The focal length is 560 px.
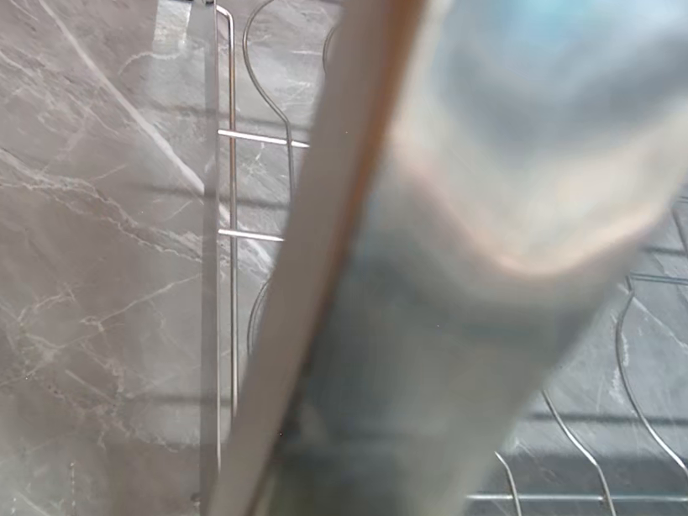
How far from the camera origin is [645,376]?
306mm

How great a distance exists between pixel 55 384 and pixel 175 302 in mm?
55

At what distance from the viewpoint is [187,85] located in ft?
0.873

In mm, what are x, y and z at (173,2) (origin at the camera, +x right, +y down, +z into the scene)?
(-91, -126, 282)

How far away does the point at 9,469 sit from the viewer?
0.180 metres

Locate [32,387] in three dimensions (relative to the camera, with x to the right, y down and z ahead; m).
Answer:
(-0.115, 0.045, 0.192)

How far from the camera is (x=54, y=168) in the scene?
22.5 cm

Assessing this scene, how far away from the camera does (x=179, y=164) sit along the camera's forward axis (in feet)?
0.817

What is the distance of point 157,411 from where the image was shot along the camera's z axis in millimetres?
208

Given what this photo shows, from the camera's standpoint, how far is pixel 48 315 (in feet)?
0.666

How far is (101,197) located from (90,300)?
44 mm

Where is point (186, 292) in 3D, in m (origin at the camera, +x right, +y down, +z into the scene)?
(-0.067, 0.013, 0.229)

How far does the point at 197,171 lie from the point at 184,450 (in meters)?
0.115

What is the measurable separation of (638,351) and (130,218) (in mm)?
253

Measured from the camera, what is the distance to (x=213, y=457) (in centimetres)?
21.0

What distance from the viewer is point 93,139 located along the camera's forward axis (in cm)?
23.7

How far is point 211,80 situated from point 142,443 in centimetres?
16.4
